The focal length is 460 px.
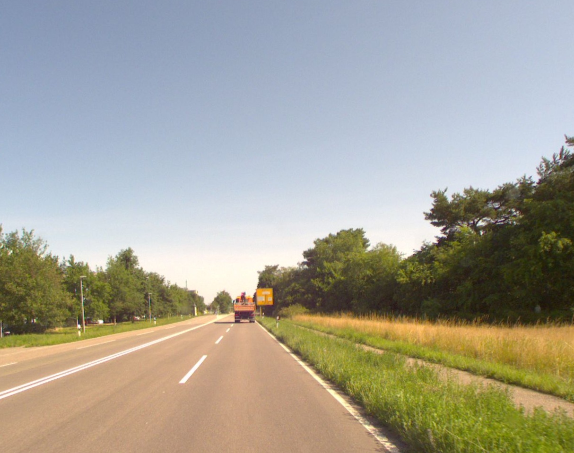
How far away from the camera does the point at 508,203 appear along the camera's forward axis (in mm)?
52160

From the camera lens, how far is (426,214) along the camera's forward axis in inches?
2192

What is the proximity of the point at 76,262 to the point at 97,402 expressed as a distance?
53179mm

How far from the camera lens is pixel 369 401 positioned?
676 centimetres

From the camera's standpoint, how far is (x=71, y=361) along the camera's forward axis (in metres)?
13.5

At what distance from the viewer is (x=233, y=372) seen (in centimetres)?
1060

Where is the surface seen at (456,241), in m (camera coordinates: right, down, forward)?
(15.51, 1.66, 45.29)

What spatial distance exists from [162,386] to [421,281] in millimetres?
43313

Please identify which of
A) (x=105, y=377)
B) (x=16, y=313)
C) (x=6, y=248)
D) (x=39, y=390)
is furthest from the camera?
(x=6, y=248)

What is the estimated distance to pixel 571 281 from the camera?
38.7m

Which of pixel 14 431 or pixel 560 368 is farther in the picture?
pixel 560 368

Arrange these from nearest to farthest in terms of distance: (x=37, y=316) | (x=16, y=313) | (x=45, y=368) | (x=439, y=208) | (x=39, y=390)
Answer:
(x=39, y=390)
(x=45, y=368)
(x=16, y=313)
(x=37, y=316)
(x=439, y=208)

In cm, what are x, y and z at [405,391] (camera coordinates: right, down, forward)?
(161, 225, 621)

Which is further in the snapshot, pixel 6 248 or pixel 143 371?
pixel 6 248

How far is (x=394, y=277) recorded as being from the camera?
2210 inches

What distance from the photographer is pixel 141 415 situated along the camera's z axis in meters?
6.08

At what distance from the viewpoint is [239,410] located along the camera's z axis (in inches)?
258

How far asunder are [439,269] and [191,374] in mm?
39520

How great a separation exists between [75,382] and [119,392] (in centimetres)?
172

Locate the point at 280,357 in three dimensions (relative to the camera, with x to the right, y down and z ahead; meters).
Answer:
(-0.24, 4.10, 14.12)

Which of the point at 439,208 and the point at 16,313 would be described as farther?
the point at 439,208

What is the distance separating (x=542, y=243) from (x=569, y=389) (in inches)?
1262

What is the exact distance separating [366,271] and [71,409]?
5776 cm
